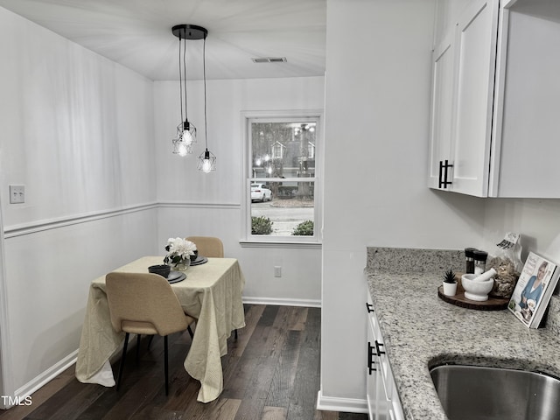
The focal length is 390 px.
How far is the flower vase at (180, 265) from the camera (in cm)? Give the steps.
Edges: (171, 267), (190, 262)
Actual size ≈ 15.0 cm
Apparent size = √((190 − 171)² + (267 − 262)²) = 20 px
Distance from the camera = focal length × actual size / apparent size = 390 × 15.0 / 20 = 292.5 cm
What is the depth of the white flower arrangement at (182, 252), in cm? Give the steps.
Edges: (164, 249), (197, 249)
Actual size ≈ 23.6 cm
Apparent size = 197 − 164 = 33 px
Distance from the camera = focal length × actual size / apparent size = 390 × 23.6 / 33 = 278.9 cm
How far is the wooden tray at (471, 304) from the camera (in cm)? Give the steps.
Edges: (438, 287), (505, 309)
Actual size ≈ 29.5 cm
Apparent size = √((505 − 438)² + (309 − 287)²) = 71 px
Distance from the camera = focal length × actual size / apparent size = 390 × 29.5 / 71 = 162.0 cm
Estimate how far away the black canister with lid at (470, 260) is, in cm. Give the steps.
Edges: (470, 247), (468, 273)
Actual size ≈ 12.6 cm
Apparent size = √((470 − 468)² + (273 − 247)²) = 26 px
Distance from the camera = focal length × actual size / apparent size = 390 × 12.6 / 26 = 189.0 cm
